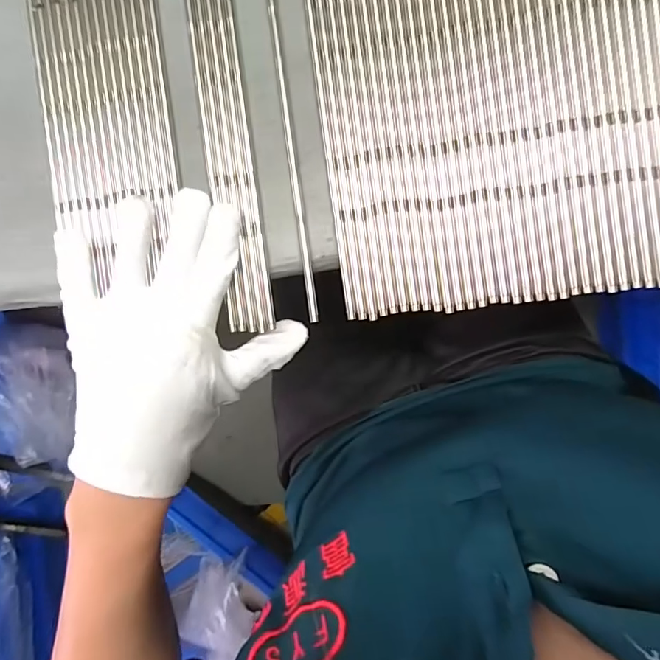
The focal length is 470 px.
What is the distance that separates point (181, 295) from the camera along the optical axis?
0.850 feet

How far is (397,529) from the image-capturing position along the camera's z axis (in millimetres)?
229

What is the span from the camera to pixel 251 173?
0.273 metres

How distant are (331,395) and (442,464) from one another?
0.754 ft

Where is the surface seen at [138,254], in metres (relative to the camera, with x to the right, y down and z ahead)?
(-0.112, -0.044, 0.262)

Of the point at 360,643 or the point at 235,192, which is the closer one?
the point at 360,643

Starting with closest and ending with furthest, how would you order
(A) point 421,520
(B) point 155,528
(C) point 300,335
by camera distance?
(A) point 421,520 → (B) point 155,528 → (C) point 300,335

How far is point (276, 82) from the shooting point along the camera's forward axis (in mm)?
267

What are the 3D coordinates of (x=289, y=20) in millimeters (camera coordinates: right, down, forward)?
(-24, -179, 262)

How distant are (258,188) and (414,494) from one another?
187 millimetres

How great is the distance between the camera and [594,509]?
210 millimetres

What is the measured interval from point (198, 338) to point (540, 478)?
0.593ft

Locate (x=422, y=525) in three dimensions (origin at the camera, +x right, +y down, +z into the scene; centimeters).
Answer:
(4.0, 8.8, 22.6)

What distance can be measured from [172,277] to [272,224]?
0.067 meters

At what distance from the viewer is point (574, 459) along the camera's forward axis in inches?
9.09

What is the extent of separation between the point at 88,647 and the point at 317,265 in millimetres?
256

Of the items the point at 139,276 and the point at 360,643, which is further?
the point at 139,276

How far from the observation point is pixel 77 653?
0.889 ft

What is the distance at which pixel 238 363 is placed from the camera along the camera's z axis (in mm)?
283

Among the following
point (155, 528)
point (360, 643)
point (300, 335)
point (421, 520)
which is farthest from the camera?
point (300, 335)

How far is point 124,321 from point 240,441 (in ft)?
2.893

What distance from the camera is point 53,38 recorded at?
267mm

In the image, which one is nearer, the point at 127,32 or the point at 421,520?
the point at 421,520
